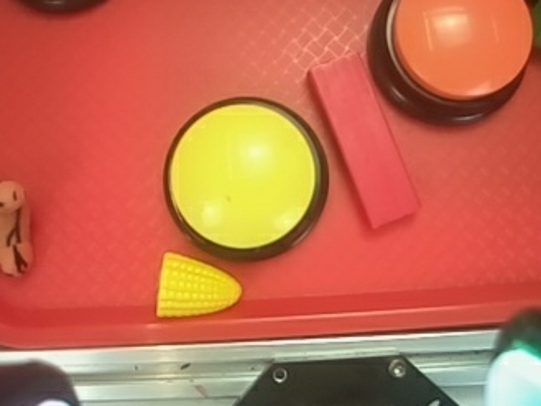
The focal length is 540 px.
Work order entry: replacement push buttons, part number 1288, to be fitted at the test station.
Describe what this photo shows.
A red tray holds a yellow push button, an orange push button, a red block and a toy ear of corn. A small toy with dark stripes is partly visible at the left edge. Below the tray are a silver metal rail and some dark gripper parts.
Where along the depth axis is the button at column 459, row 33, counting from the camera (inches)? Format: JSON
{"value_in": 10.1}
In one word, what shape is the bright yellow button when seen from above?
Round
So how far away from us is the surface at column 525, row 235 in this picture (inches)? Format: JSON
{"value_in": 11.1}
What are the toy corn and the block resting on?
A red tray
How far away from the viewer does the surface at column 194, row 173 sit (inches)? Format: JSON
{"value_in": 10.4}
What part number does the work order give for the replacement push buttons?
1288
